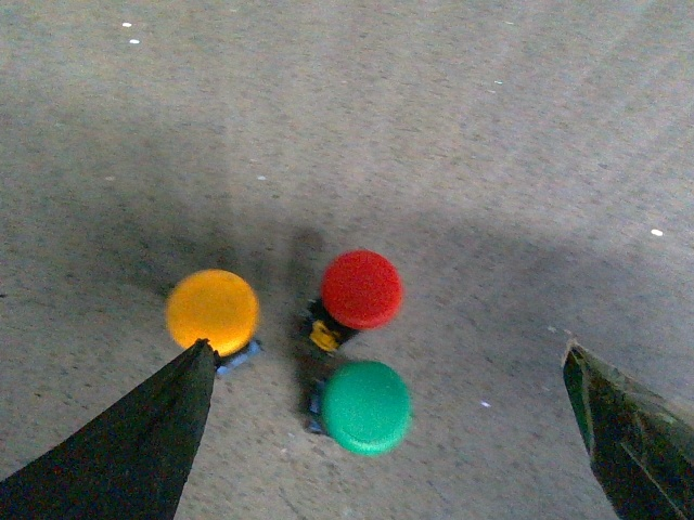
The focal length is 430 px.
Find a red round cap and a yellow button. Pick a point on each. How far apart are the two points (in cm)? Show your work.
Red round cap: at (362, 286), depth ≈ 18.9 cm
Yellow button: at (213, 306), depth ≈ 17.8 cm
Offset across the image ≈ 6.2 cm
Depth offset = 18.9 - 17.8 = 1.1 cm
Distance = √(offset across the image² + depth offset²) = √(6.2² + 1.1²) = 6.3 cm
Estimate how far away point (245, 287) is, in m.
0.187
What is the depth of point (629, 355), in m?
0.289
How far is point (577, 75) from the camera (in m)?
0.401
